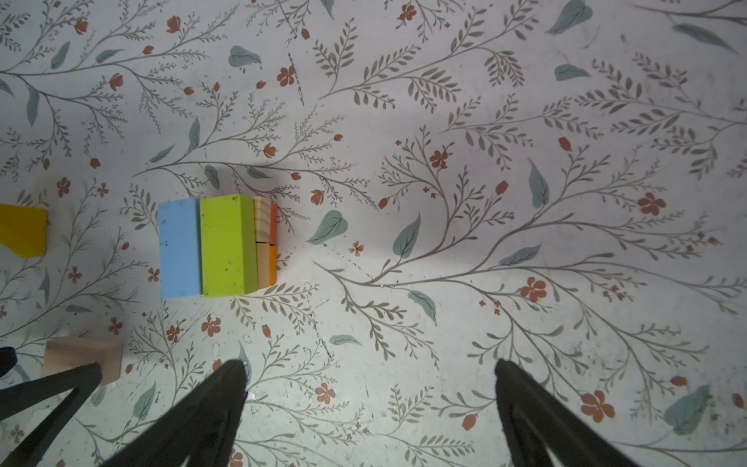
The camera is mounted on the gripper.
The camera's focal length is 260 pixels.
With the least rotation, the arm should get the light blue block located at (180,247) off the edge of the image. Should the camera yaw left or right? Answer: Right.
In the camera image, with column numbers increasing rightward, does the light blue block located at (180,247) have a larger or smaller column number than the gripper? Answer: Smaller.
